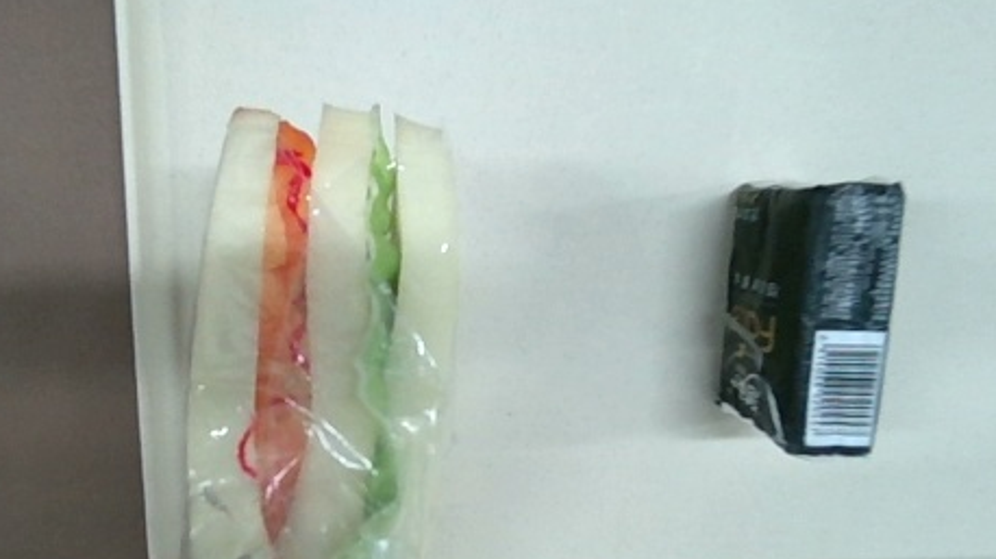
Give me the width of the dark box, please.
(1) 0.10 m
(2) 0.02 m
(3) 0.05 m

(3) 0.05 m

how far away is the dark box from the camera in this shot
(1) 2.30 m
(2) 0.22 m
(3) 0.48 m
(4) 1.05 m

(2) 0.22 m

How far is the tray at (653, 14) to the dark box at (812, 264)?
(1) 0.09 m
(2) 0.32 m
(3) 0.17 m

(1) 0.09 m

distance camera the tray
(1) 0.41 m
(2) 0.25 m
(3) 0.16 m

(2) 0.25 m

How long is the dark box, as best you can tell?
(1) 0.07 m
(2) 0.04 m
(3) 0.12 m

(1) 0.07 m

